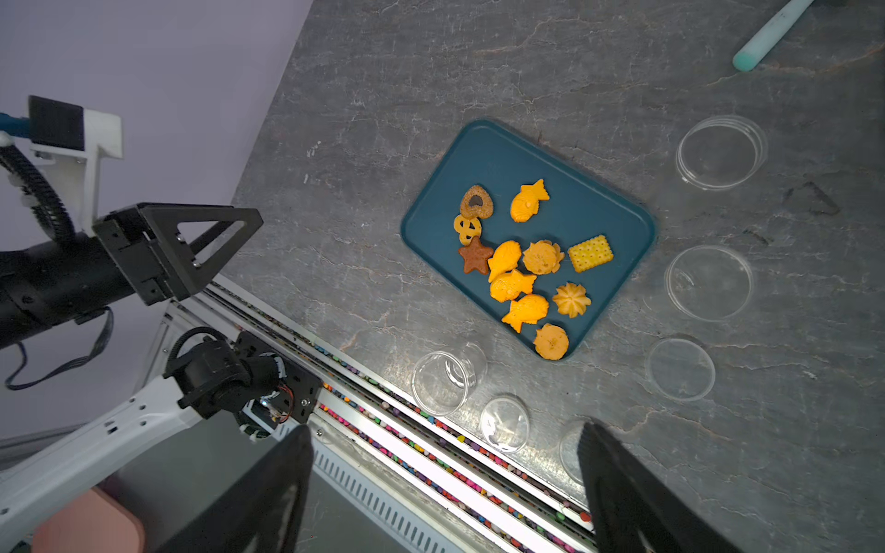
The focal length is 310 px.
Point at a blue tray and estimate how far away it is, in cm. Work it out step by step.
Pixel: (490, 158)
Edges: (434, 171), (612, 297)
Apparent span = √((612 - 434)² + (297 - 171)²) = 218 px
Actual span ≈ 31.2 cm
Depth = focal length × actual span / apparent span = 310 × 31.2 / 218 = 44.4 cm
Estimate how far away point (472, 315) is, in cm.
45.3
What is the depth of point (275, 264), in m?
0.583
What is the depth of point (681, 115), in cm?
40.9
